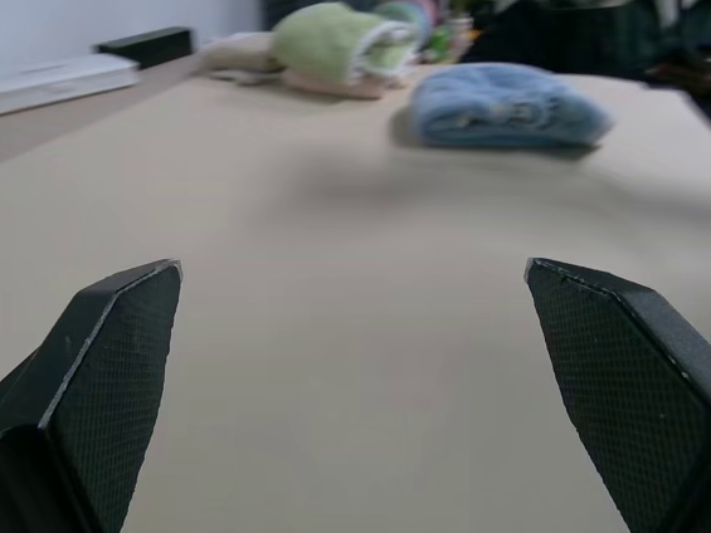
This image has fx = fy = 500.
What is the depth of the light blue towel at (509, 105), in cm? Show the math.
Physical size ≈ 15.1 cm
Edges: (412, 105), (599, 105)
Size in the image = 599 - 412 = 187 px
Depth = focal length * physical size / size in the image = 500 * 15.1 / 187 = 40.4 cm
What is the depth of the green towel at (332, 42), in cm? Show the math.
Physical size ≈ 15.5 cm
Edges: (278, 26), (407, 64)
Size in the image = sqrt((407 - 278)^2 + (64 - 26)^2) = 134 px
Depth = focal length * physical size / size in the image = 500 * 15.5 / 134 = 57.8 cm
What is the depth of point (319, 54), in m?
0.535
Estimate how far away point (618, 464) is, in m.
0.071
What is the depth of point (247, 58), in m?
0.612
